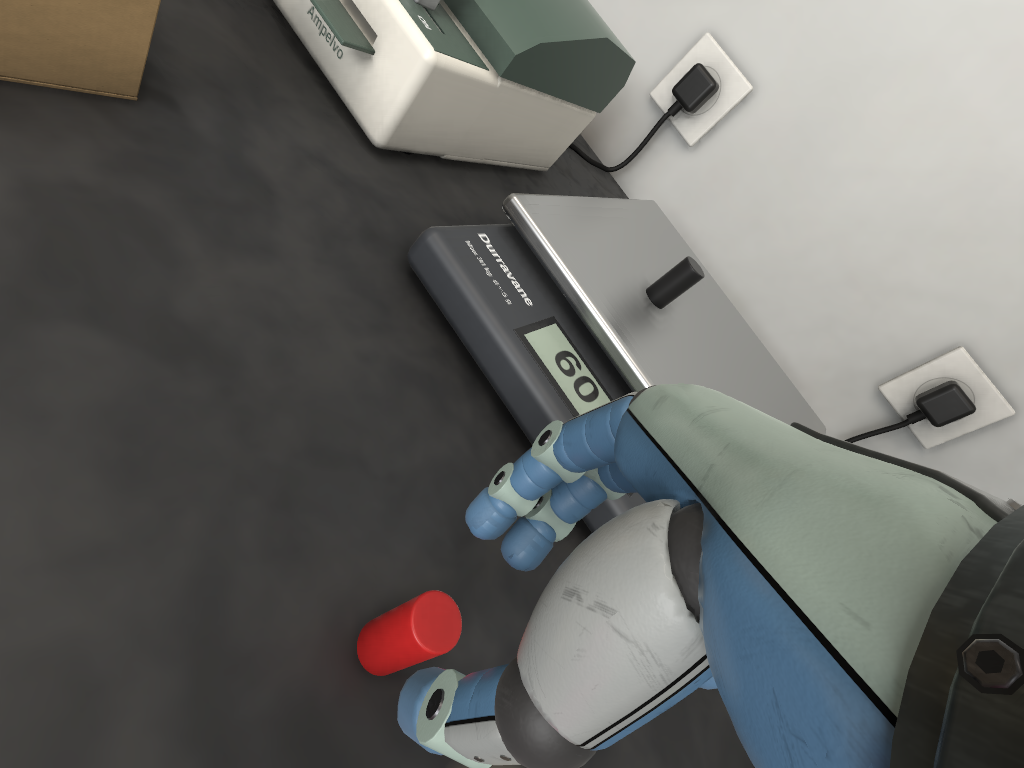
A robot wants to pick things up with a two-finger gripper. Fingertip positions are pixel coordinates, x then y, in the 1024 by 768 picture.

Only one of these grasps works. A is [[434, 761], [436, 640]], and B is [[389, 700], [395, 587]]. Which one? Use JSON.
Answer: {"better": "B", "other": "finger_hits_object"}

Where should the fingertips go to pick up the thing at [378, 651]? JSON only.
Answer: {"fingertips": [[374, 581], [411, 705]]}

